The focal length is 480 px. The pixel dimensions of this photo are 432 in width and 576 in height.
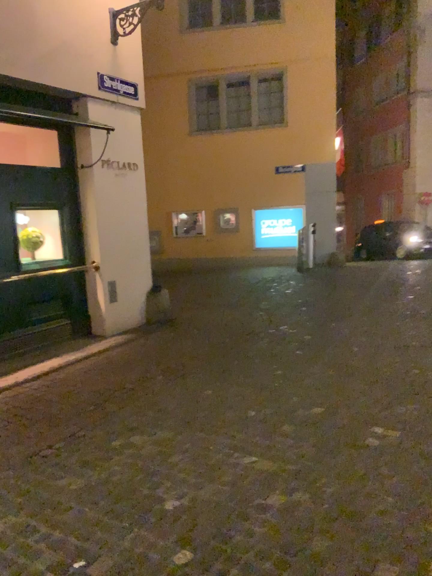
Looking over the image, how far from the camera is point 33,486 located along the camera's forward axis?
2.87 meters

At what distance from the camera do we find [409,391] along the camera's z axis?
3.86 meters

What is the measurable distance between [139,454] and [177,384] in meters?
1.31

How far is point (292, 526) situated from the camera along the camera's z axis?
233 cm

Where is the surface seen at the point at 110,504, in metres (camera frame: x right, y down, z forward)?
(-0.57, 1.21, 2.61)

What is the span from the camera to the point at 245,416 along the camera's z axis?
363 cm

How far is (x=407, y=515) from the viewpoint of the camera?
2.37 metres

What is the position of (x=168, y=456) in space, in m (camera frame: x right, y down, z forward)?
(-0.30, 1.12, 3.08)

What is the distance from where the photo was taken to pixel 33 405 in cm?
414

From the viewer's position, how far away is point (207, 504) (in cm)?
255

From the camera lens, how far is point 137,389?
437cm

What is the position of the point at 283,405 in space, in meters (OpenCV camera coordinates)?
(0.54, 0.97, 3.79)

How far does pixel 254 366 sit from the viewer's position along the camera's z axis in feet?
15.7

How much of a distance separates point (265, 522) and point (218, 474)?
0.51 metres

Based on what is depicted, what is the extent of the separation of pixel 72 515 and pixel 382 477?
1.71 meters
